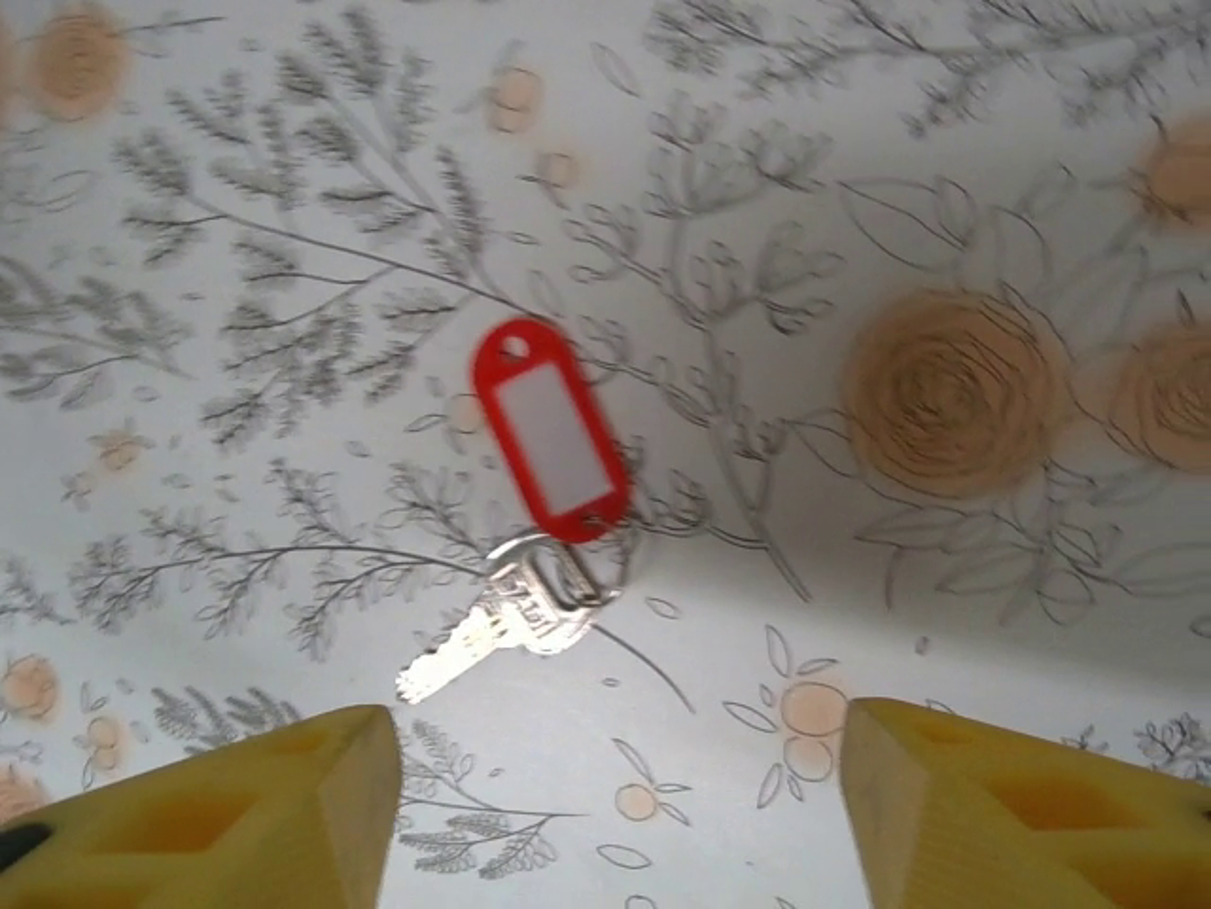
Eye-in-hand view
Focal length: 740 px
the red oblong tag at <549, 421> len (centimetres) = 4.9
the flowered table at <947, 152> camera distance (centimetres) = 13.6
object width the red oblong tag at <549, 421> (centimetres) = 2.3
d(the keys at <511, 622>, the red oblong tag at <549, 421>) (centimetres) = 4.4
